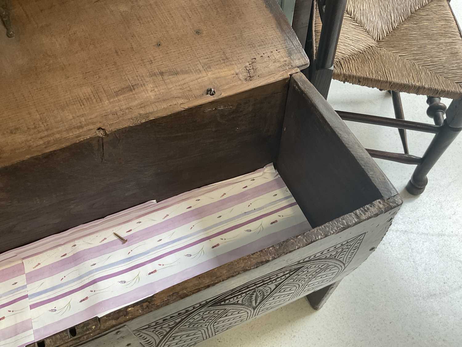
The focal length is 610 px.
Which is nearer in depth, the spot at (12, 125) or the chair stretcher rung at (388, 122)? spot at (12, 125)
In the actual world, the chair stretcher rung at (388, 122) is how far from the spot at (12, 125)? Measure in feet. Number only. 3.2
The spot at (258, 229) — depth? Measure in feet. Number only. 4.9
